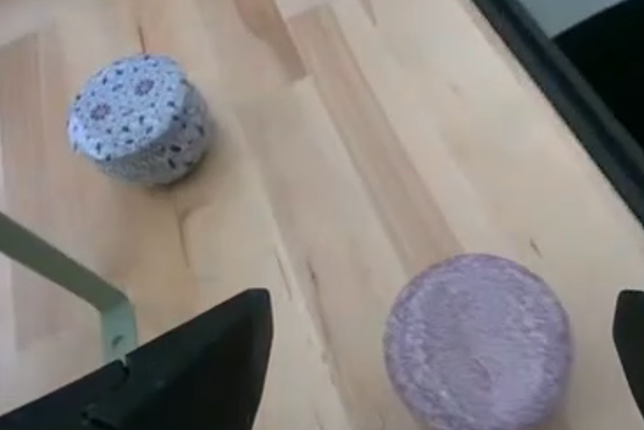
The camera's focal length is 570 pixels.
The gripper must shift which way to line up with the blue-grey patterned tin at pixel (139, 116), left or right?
Left, that's it.
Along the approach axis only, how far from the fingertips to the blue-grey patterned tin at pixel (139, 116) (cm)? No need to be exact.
About 16cm.
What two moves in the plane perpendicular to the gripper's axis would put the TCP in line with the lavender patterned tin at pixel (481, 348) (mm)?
Move the gripper 17mm right and 46mm down.
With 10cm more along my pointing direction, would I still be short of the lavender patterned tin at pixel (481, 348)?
nope
